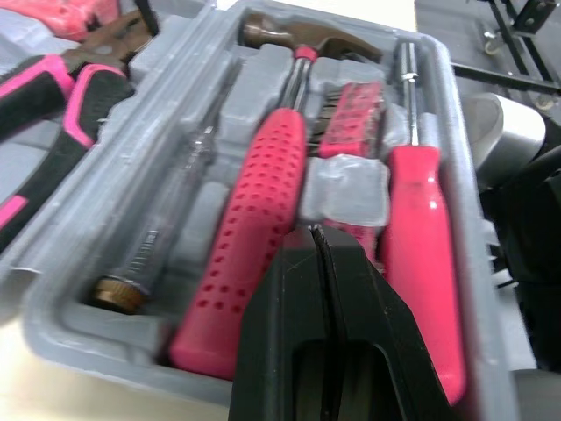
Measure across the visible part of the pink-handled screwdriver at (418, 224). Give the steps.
Physical size ~ 2.2 cm
Endpoints: (385, 228), (449, 221)
Apparent size = sqrt((449 - 385)**2 + (228 - 221)**2) = 64 px
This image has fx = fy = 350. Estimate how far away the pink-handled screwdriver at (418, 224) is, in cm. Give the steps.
Distance from the camera = focal length * physical size / apparent size = 350 * 2.2 / 64 = 12.0 cm
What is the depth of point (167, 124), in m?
0.124
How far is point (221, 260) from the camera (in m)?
0.099
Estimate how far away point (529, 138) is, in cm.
25.7
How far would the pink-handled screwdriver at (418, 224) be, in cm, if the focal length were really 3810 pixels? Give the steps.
Distance from the camera = focal length * physical size / apparent size = 3810 * 2.2 / 64 = 131.0 cm
